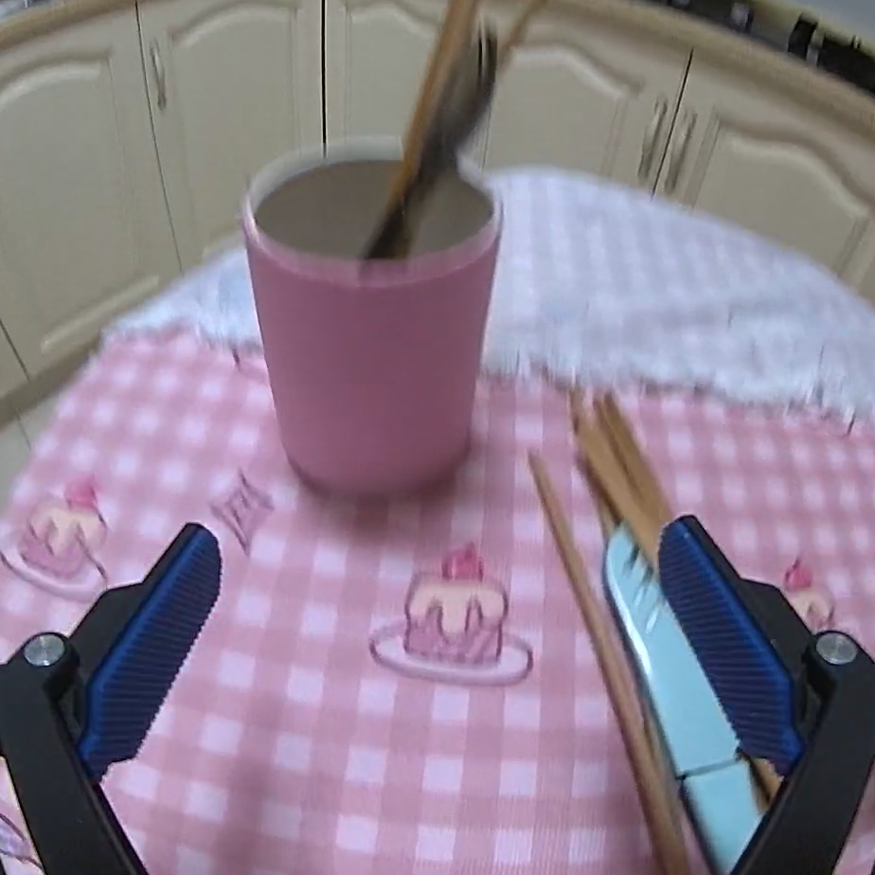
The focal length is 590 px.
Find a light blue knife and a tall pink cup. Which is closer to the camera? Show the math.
Light blue knife: at (718, 792), depth: about 13.6 cm
Tall pink cup: at (371, 351), depth: about 16.6 cm
Comparison: 13.6 < 16.6
Closer: light blue knife
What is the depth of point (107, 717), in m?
0.06
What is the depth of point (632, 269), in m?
0.34
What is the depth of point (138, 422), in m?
0.24
